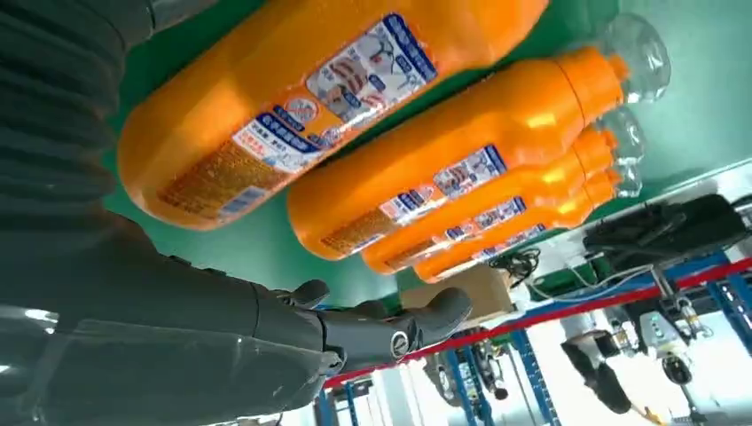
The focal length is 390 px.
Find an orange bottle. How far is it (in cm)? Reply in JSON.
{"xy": [541, 186], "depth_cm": 37.1}
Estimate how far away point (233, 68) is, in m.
0.176
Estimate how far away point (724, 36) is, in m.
0.320
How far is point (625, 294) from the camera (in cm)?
233.1
